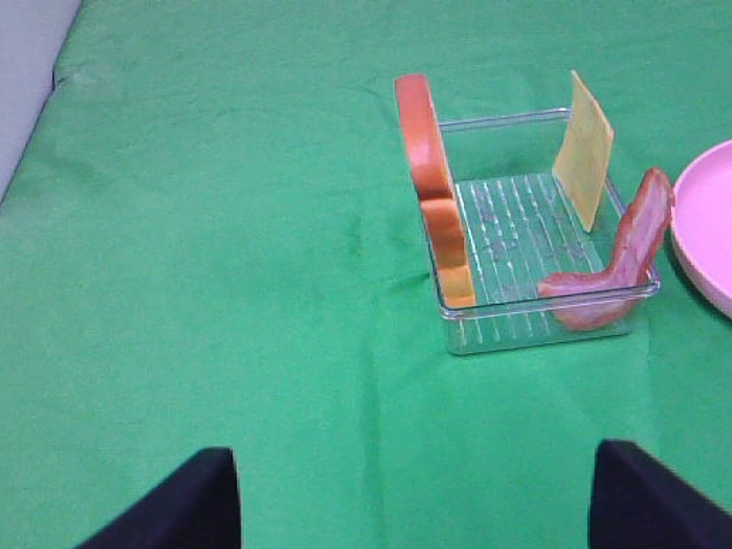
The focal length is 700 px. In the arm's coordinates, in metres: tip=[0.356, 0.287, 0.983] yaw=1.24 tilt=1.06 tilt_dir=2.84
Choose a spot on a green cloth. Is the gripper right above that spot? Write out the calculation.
Green cloth: pixel (244, 284)
Spot straight below the gripper: below the image
Error right in the image ≈ -0.125 m
Error up in the image ≈ 0.277 m
Image right, in the arm's axes = (cos(yaw), sin(yaw)) = (cos(1.24), sin(1.24)) = (0.325, 0.946)
Image up, in the arm's axes = (-sin(yaw), cos(yaw)) = (-0.946, 0.325)
Move = error right × image right + error up × image up = -0.125 × (0.325, 0.946) + 0.277 × (-0.946, 0.325) = (-0.303, -0.028) m
New position = tip + move = (0.356, 0.287) + (-0.303, -0.028) = (0.053, 0.259) m
Distance to move = √((-0.303)² + (-0.028)²) = 0.304 m
Lined up (within 0.02 m)? 0.304 ≥ 0.02, so no
